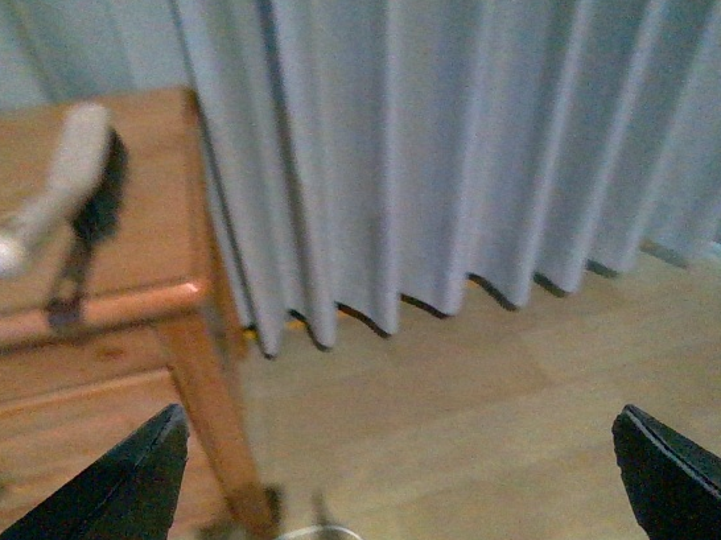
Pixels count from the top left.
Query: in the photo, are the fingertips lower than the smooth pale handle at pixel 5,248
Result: Yes.
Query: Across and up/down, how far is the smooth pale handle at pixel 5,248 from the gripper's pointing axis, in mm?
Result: It's 183 mm to the left and 36 mm down.
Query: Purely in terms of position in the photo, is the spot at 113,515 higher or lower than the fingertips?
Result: The spot at 113,515 is lower in the photo.
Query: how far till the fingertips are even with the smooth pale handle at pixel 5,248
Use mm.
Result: Roughly 164 mm.
